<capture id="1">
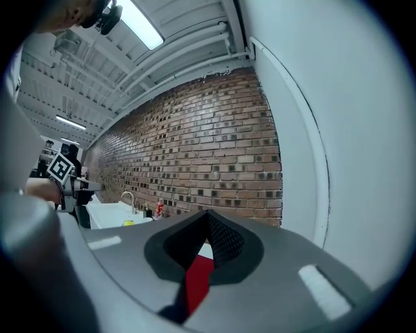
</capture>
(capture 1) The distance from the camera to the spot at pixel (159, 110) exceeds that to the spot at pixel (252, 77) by thirty-six centimetres.
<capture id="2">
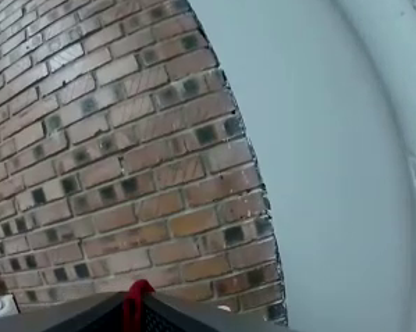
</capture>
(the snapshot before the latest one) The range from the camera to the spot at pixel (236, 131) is seventy-two centimetres.
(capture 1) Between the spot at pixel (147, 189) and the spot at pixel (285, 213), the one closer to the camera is the spot at pixel (285, 213).
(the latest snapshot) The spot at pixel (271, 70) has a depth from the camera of fifty centimetres.
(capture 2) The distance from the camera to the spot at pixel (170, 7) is fifty-one centimetres.
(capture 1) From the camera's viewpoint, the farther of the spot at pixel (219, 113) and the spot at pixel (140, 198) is the spot at pixel (140, 198).
